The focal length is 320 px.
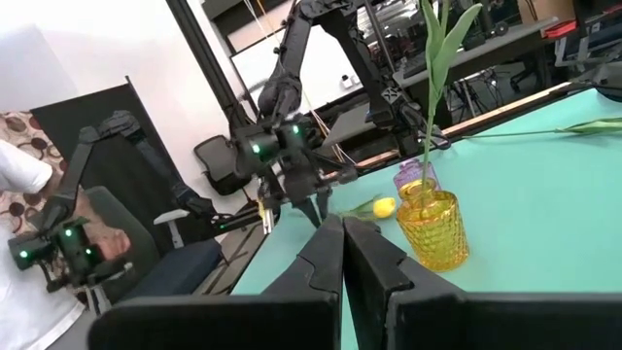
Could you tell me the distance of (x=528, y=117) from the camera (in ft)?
2.191

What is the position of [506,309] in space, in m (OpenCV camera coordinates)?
(0.021, 0.015, 0.035)

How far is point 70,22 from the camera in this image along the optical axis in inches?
108.30

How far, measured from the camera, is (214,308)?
35 mm

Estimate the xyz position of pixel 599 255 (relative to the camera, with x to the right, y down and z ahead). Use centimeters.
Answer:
(26.7, 7.6, 29.6)

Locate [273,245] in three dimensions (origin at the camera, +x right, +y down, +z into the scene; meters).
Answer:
(-0.091, 0.150, 0.665)

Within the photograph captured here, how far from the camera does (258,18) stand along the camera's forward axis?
3.704 meters

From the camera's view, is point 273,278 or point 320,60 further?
point 320,60

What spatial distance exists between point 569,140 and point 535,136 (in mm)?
68

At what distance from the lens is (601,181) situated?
387mm

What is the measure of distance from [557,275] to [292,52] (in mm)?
501

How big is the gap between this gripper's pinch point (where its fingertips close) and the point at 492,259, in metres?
0.320

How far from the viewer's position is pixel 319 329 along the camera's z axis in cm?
3.6

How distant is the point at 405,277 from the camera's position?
0.212 ft

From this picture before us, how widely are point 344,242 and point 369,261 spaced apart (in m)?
0.014

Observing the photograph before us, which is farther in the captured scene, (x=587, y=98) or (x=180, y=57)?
(x=180, y=57)

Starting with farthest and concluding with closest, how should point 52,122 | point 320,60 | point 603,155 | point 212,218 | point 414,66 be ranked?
point 320,60 → point 52,122 → point 414,66 → point 212,218 → point 603,155

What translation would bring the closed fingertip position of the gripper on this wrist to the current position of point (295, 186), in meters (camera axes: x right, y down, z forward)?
(-0.046, 0.001, 0.426)

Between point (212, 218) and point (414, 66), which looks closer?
point (212, 218)

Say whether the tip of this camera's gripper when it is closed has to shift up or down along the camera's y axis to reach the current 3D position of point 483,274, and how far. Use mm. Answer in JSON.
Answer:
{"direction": "down", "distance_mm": 90}

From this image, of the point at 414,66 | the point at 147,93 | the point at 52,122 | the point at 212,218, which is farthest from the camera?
the point at 147,93

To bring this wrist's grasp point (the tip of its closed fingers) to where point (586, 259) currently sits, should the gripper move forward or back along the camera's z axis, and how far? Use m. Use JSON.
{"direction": "forward", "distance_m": 0.188}

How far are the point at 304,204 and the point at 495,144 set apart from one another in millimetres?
400

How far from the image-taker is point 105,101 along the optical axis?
105.43 inches

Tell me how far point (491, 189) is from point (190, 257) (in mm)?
1926

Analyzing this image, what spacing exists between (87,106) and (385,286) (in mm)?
3157

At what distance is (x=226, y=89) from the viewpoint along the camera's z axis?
0.787 m
